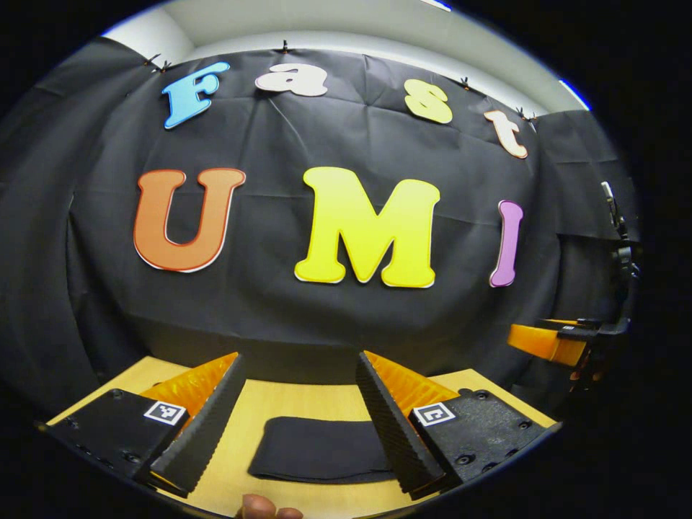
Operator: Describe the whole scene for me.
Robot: A fisheye view shows two black and orange gripper jaws, each with a square black and white marker, reaching over a light wood surface with a black cloth on it. Behind it hangs a black backdrop with colourful letters spelling "Fast UMI". Another orange gripper-like part is visible at the right, and fingertips show at the bottom edge.
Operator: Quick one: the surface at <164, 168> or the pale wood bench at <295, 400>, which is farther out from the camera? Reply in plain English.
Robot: I'd go with the pale wood bench at <295, 400>.
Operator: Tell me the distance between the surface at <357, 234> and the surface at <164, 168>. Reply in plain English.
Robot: The distance is about 34 cm.
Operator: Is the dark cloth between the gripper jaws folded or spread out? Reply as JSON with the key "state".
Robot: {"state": "folded"}
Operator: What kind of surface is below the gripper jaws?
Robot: It is a flat, light wood tabletop.
